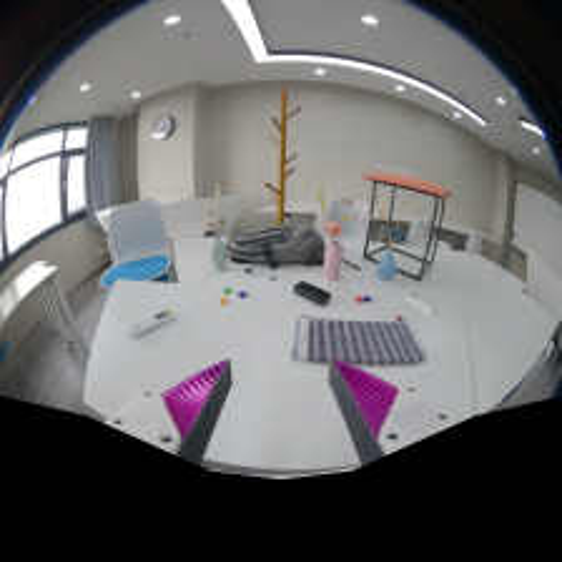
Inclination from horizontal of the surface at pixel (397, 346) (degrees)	2
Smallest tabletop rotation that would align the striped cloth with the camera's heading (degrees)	83
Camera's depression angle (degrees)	27
